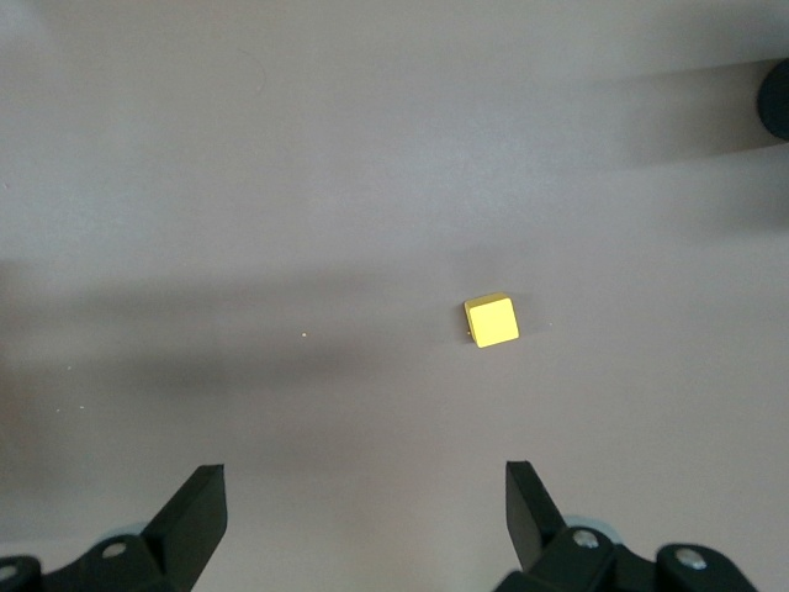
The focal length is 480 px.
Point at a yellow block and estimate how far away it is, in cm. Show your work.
Location: (491, 313)
Edges: (486, 296), (498, 342)
Apparent size = sqrt((498 - 486)^2 + (342 - 296)^2) = 48 px
Actual size: about 5.5 cm
Depth = focal length * actual size / apparent size = 480 * 5.5 / 48 = 55.0 cm
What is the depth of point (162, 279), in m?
0.597
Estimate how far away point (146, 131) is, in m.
0.569
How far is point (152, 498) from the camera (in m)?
0.645
